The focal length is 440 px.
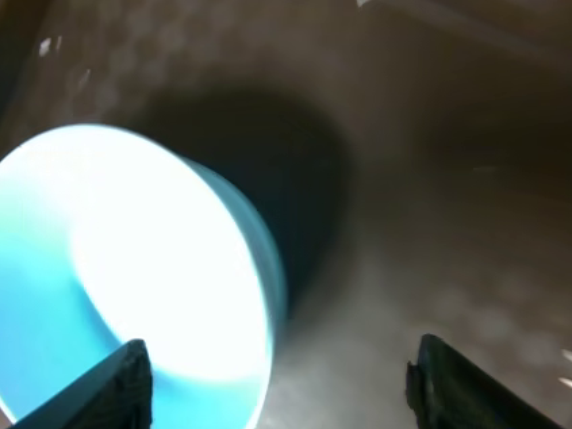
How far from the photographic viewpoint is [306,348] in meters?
0.175

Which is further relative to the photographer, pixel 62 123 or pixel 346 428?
pixel 62 123

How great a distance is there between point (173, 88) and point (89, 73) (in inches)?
1.64

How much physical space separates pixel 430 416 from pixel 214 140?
0.430 ft

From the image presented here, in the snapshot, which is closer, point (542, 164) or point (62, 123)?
point (542, 164)

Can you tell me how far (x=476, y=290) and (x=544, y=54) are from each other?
87 millimetres

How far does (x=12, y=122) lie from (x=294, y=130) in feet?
0.439

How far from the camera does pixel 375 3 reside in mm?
167

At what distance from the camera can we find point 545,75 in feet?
0.512

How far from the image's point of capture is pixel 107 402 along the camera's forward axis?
0.238ft

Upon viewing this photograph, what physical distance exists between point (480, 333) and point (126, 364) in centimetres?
13.0

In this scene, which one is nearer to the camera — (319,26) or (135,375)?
(135,375)

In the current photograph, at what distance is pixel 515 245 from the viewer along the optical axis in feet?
0.522

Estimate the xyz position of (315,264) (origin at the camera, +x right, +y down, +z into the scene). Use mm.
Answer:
(12, 20, 174)

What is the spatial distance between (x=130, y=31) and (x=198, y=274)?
109 mm

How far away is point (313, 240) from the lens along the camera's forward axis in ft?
0.570

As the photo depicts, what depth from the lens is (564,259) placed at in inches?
6.14

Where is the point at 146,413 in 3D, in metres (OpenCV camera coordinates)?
(-0.030, 0.043, 0.094)

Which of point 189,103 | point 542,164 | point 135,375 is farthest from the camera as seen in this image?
point 189,103

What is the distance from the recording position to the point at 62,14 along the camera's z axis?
194 mm

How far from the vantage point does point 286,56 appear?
0.572ft

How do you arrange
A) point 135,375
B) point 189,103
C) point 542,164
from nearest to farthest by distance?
point 135,375 → point 542,164 → point 189,103

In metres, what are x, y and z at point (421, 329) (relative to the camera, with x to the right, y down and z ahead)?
(0.051, 0.043, 0.166)
